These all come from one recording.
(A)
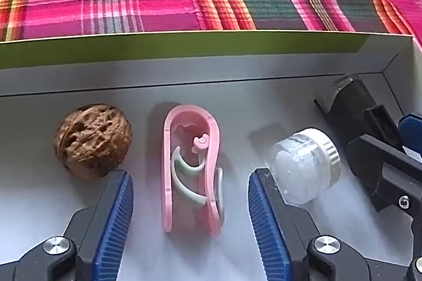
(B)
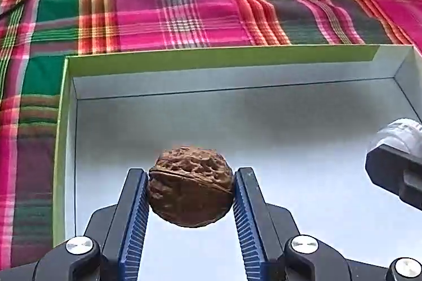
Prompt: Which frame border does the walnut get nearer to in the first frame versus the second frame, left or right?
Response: left

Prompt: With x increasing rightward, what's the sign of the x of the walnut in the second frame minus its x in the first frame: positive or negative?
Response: positive

